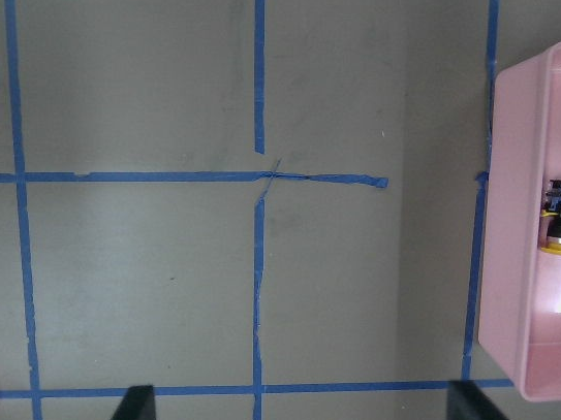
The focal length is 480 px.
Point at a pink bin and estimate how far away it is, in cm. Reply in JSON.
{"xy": [523, 343], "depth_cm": 43.5}
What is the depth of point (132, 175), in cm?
49.5
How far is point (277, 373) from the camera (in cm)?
53.6
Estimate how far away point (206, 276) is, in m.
0.52
